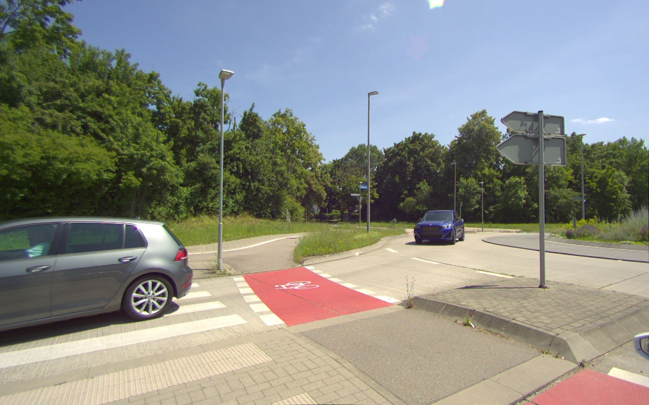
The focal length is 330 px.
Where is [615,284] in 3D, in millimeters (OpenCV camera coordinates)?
(5686, 1499, 6569)

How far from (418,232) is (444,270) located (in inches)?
311

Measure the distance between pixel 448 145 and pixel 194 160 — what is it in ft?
156

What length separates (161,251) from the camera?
491 centimetres

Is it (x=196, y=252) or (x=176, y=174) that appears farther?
(x=176, y=174)

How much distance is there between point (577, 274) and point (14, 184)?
20.0 meters

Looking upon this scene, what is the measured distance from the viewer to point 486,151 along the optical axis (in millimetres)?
53619

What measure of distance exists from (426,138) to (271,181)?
4419 centimetres

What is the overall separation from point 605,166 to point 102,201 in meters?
72.1

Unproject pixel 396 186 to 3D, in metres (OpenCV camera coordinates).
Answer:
(13.07, -3.37, 62.69)

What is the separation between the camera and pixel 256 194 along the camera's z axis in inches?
1061

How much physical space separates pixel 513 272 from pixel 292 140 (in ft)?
116

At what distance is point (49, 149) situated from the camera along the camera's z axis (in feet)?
44.8

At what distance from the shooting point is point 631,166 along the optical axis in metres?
60.0

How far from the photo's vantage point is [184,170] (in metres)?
21.0

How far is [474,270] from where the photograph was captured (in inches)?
328

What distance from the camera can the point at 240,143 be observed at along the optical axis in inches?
1013

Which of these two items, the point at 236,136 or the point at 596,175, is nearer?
the point at 236,136

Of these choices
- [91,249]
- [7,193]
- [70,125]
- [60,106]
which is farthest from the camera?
[60,106]

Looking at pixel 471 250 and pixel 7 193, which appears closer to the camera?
pixel 471 250

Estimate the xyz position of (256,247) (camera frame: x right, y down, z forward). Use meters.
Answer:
(-2.88, 1.68, 13.64)

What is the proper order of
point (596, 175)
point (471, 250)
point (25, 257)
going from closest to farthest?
1. point (25, 257)
2. point (471, 250)
3. point (596, 175)

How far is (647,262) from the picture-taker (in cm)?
910
